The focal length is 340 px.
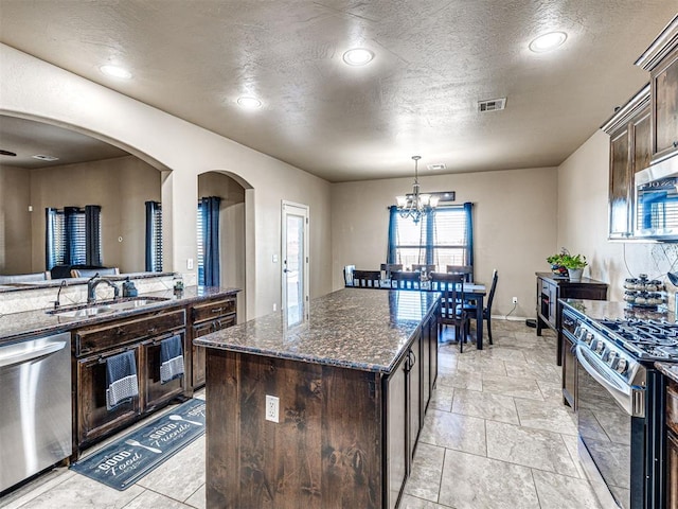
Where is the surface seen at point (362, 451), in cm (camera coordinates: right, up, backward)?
(10, -81, -142)

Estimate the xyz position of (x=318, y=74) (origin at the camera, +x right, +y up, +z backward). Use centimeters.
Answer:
(-17, 145, -278)

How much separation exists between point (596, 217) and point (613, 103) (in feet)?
4.61

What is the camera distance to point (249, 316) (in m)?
5.01

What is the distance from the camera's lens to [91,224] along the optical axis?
5828 millimetres

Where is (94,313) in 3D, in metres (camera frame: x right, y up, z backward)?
(-1.72, -0.41, -2.42)

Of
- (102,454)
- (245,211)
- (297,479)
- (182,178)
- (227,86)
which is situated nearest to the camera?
(297,479)

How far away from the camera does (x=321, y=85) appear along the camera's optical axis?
296 cm

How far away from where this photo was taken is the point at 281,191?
5641mm

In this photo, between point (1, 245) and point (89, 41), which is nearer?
point (89, 41)

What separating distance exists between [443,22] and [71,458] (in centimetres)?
358

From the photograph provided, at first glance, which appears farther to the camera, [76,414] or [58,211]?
[58,211]

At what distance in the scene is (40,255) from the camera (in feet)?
21.0

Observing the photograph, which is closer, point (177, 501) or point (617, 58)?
point (177, 501)

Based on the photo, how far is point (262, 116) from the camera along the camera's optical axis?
3.67 m

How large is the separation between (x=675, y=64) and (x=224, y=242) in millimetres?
5281

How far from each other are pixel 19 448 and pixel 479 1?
3.59 m

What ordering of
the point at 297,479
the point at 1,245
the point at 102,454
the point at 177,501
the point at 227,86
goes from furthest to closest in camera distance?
the point at 1,245
the point at 227,86
the point at 102,454
the point at 177,501
the point at 297,479

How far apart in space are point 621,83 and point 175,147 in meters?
4.22

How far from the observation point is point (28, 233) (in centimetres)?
639

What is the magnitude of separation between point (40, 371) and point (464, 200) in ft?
21.0

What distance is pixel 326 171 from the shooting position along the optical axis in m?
6.39

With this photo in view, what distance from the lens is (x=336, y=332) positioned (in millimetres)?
1854
